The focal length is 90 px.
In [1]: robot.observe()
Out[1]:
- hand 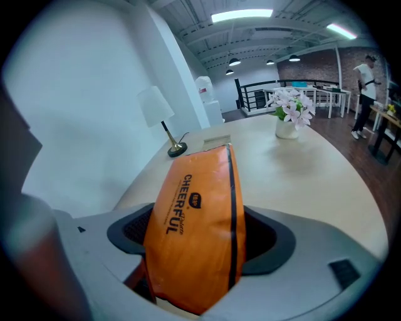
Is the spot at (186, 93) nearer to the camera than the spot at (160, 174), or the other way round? the spot at (160, 174)
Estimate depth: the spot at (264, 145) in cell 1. ~0.345 metres
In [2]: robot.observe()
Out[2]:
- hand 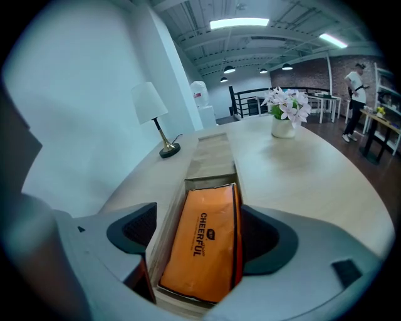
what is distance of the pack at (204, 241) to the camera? ~0.086 metres
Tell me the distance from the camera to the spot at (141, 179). ~0.398 metres
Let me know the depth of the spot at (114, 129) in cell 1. ~0.426 metres
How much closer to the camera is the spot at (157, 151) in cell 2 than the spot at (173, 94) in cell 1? 0.228 metres
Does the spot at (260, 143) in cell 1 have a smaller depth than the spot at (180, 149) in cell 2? yes
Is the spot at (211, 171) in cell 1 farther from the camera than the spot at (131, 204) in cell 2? no
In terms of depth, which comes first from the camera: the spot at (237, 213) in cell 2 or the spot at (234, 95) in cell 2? the spot at (237, 213) in cell 2
